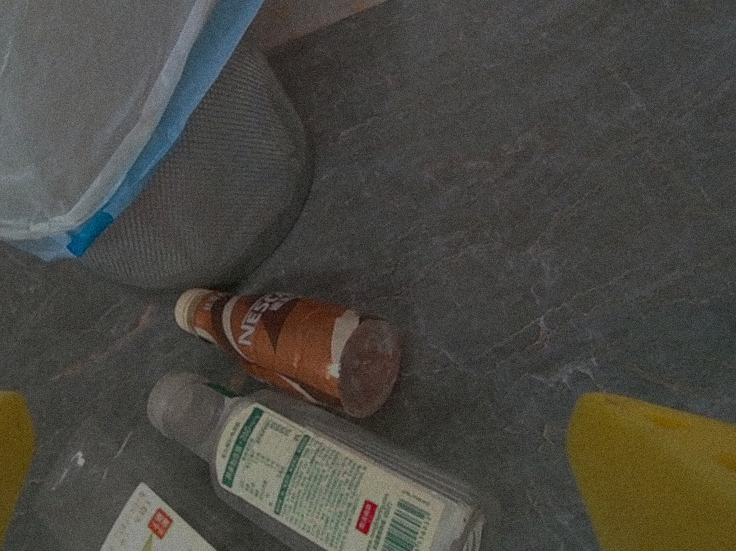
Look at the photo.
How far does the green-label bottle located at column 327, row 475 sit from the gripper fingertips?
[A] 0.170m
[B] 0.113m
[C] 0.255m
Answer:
[A] 0.170m
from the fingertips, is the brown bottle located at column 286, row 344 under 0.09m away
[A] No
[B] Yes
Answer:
[A] No
